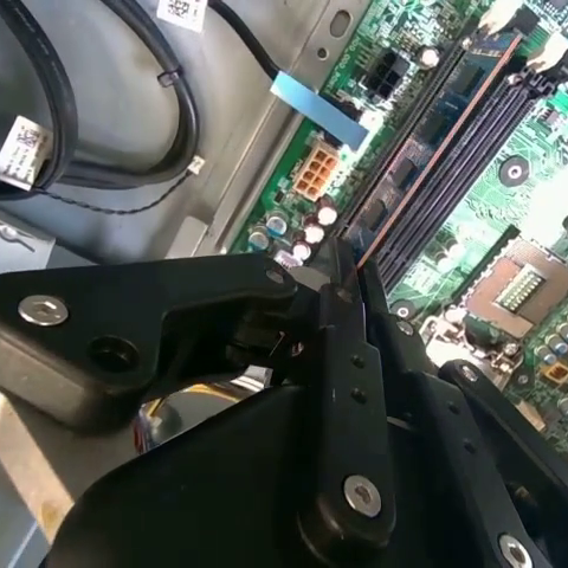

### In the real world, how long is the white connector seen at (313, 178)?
0.021m.

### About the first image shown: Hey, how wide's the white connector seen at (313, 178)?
0.011m.

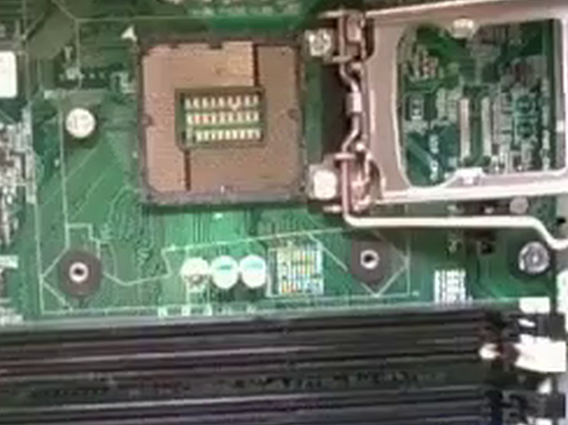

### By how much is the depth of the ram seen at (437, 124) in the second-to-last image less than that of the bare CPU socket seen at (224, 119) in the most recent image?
0.065m.

